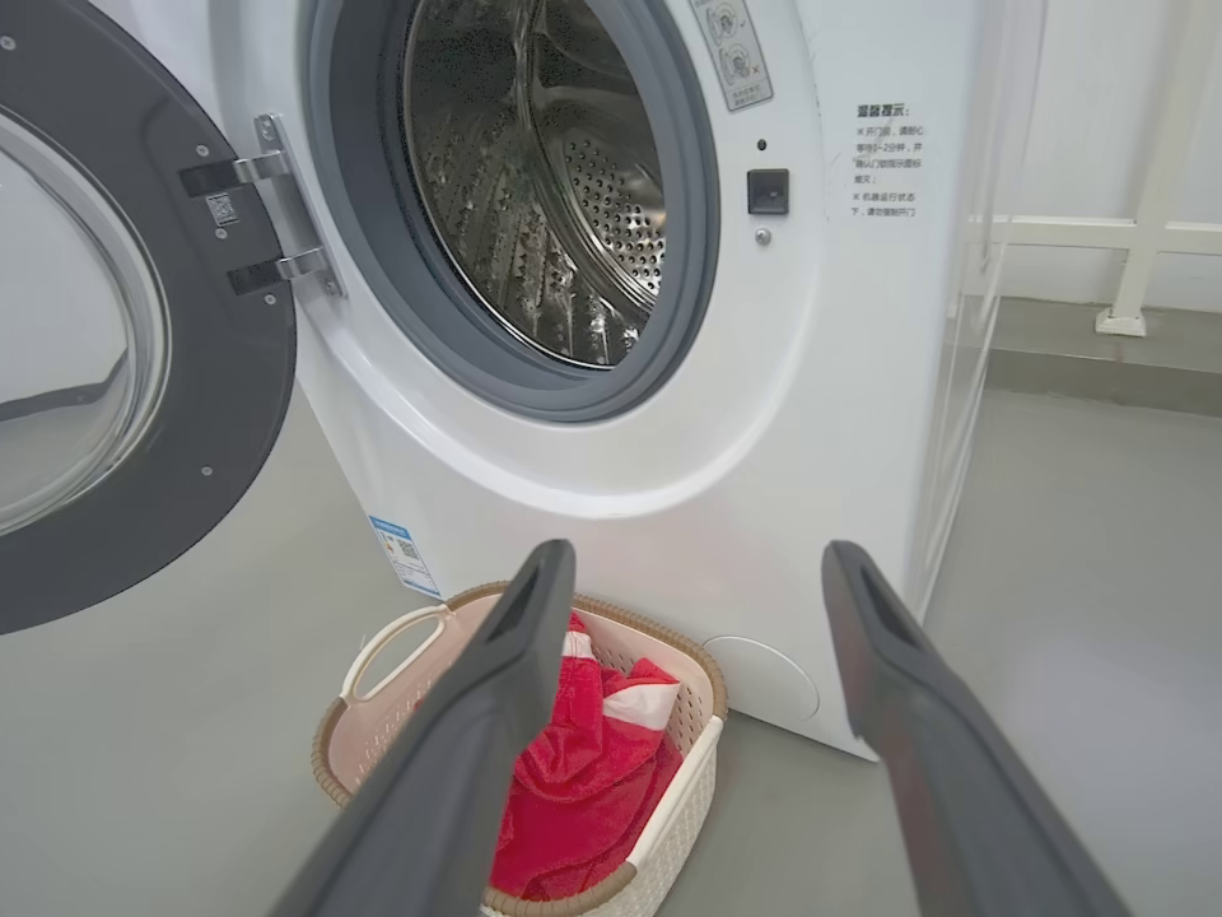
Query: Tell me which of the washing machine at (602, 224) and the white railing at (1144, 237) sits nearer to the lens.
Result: washing machine
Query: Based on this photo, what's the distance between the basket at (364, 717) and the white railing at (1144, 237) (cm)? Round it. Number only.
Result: 132
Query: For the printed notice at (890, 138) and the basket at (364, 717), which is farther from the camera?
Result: basket
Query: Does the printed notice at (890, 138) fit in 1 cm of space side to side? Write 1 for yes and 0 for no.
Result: 0
